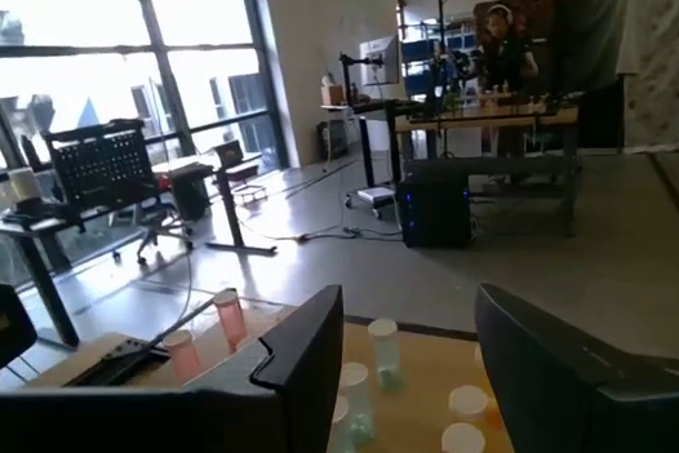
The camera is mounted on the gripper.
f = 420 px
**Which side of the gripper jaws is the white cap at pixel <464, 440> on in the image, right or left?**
right

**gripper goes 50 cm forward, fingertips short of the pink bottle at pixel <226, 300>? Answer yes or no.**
No

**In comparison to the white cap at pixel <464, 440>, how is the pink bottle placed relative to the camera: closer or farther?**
farther

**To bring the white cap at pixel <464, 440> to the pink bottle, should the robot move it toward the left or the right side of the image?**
left

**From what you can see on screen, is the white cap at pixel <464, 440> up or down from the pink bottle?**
down

